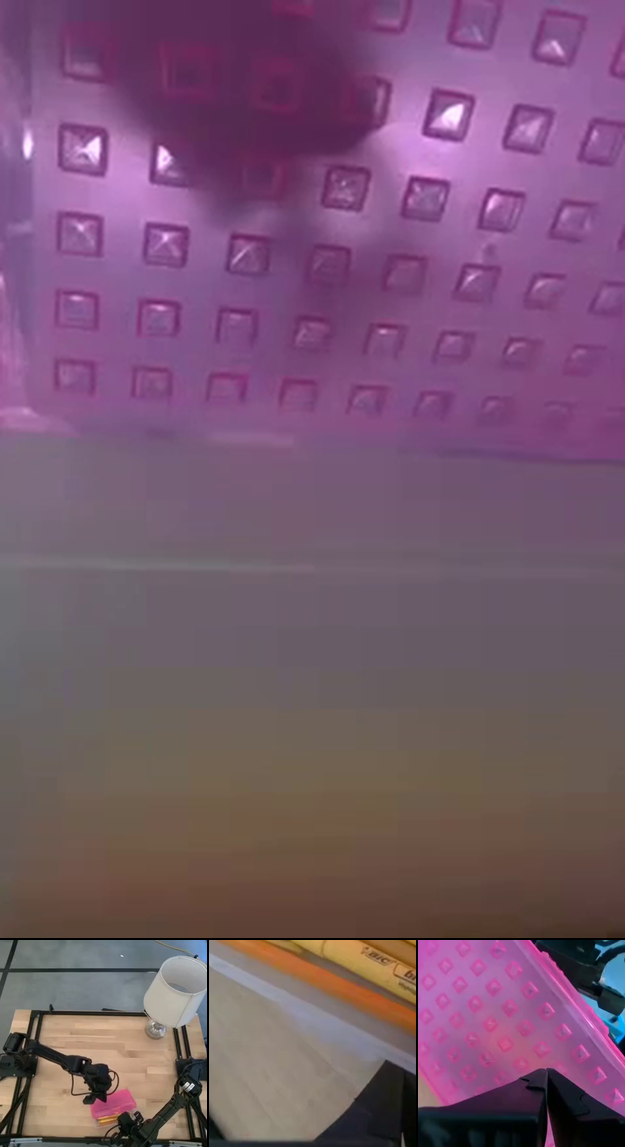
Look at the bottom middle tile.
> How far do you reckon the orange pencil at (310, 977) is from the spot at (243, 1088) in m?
0.051 m
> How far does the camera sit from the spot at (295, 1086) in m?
0.127 m
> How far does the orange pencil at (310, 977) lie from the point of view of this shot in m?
0.117 m
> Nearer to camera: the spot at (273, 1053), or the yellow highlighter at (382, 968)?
The yellow highlighter at (382, 968)
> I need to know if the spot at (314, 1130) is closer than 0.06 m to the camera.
Nope
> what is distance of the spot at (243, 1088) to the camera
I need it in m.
0.134 m
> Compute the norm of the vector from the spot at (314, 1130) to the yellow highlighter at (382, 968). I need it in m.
0.064 m
